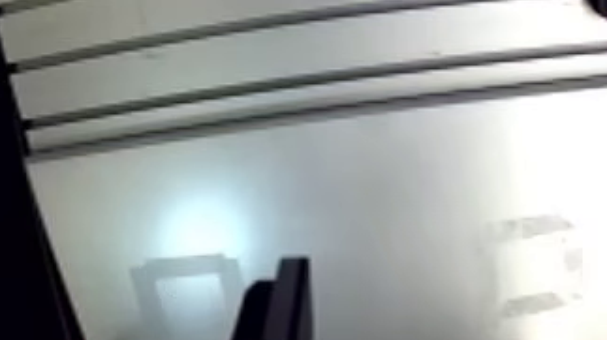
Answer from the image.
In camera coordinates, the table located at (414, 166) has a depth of 22.5 inches.
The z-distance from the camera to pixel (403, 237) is 23.5 inches.
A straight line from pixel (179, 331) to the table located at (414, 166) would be 10.3 inches long.
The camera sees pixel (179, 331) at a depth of 25.3 inches.
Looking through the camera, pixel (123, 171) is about 22.9 inches away.
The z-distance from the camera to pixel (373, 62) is 21.7 inches.
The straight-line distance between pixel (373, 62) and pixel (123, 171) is 8.7 inches.
